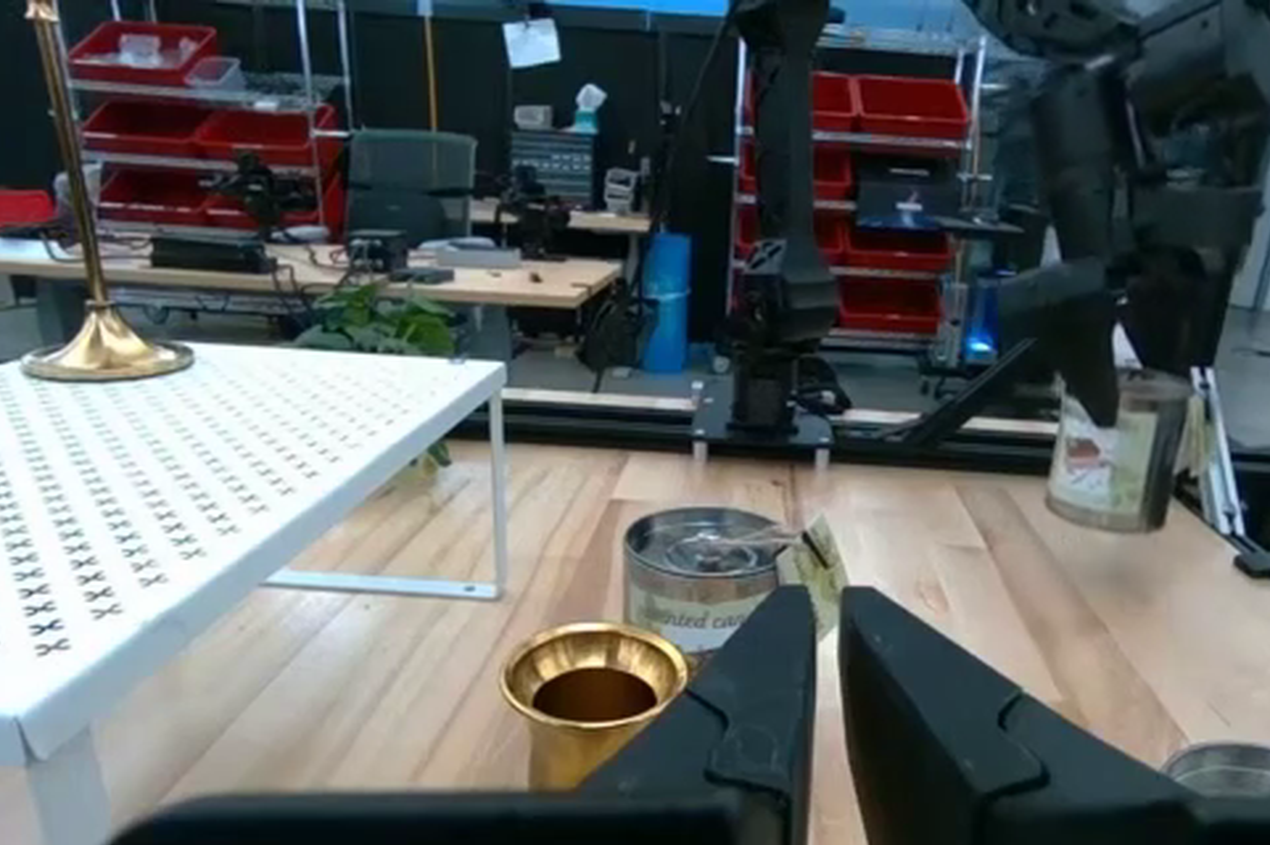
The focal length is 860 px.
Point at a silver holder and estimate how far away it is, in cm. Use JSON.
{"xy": [1120, 455], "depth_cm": 56.0}
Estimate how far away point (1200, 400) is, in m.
0.721
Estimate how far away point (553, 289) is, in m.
2.061
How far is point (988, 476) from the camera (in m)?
0.752
